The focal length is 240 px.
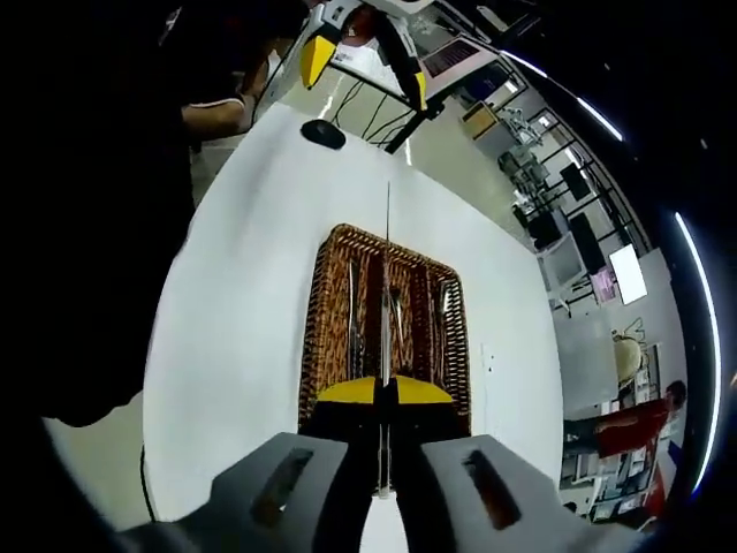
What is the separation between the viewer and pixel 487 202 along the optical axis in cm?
315.5

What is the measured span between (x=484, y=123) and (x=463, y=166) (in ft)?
5.756

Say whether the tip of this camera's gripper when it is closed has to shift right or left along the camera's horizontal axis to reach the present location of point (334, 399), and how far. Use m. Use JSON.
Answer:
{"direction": "left", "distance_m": 0.030}

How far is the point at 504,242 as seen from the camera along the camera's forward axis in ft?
2.589

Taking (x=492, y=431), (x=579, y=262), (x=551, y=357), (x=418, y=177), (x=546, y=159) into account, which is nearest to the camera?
(x=492, y=431)

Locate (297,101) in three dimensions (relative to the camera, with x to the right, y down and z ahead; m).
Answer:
(-0.758, -1.524, 1.728)

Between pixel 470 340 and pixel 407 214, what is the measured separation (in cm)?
29.6

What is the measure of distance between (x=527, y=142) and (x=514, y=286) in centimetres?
552.8

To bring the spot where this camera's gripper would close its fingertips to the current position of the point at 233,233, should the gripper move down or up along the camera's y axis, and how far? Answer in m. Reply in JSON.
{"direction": "up", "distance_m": 0.105}

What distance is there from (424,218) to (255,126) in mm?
420

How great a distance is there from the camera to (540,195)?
14.132 feet

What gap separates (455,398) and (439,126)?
13.920ft

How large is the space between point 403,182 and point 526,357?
1.954 feet

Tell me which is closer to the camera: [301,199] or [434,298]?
[301,199]

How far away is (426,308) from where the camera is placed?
369mm

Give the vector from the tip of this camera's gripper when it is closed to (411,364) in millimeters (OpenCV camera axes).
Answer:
(35, 90, 225)

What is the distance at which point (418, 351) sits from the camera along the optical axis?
0.353m

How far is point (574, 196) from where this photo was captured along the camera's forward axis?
2991 millimetres

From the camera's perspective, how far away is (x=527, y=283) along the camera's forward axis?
2.569 feet

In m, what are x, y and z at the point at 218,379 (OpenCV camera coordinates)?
(-0.182, 0.122, 0.206)

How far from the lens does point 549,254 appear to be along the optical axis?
1921mm

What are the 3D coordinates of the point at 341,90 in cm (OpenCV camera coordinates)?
(-46.4, -208.9, 224.3)

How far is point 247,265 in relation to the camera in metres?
0.279

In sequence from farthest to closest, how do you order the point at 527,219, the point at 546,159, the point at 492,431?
the point at 546,159, the point at 527,219, the point at 492,431

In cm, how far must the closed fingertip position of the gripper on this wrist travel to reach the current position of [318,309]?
16.7

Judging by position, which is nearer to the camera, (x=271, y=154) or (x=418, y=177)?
(x=271, y=154)

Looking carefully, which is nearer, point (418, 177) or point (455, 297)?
point (455, 297)
